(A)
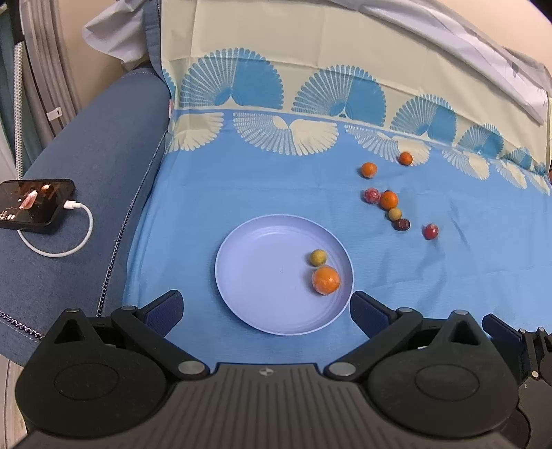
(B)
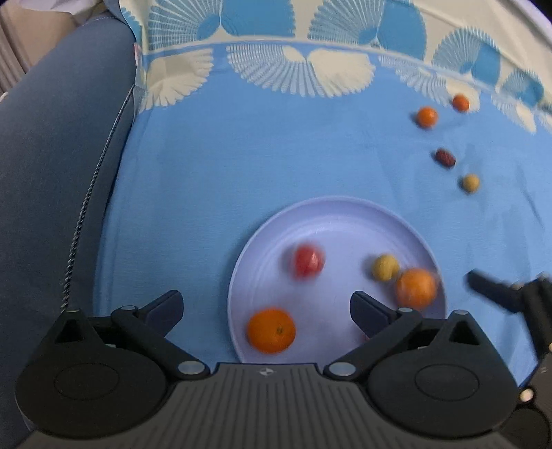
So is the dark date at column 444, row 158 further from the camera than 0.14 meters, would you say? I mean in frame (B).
Yes.
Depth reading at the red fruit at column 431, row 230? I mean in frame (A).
About 0.427 meters.
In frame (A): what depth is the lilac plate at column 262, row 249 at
About 0.393 meters.
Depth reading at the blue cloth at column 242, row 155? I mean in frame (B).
About 0.296 meters.
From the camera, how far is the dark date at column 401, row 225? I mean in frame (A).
About 0.437 meters.
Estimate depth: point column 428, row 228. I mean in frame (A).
About 0.432 meters.
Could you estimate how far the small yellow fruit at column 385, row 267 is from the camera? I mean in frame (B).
About 0.210 meters.
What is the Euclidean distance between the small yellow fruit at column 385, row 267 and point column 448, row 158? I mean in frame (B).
About 0.210 meters.
